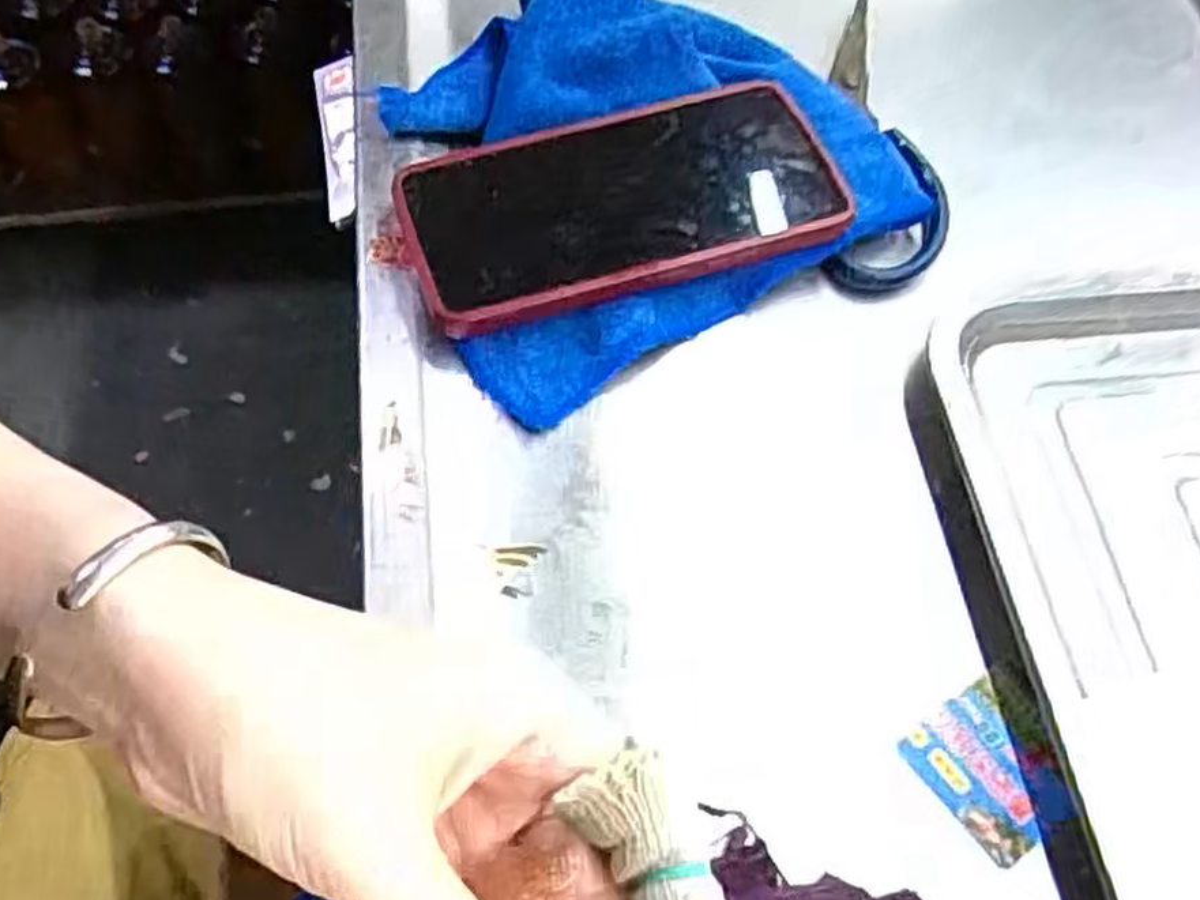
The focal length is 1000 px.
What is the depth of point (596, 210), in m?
0.381
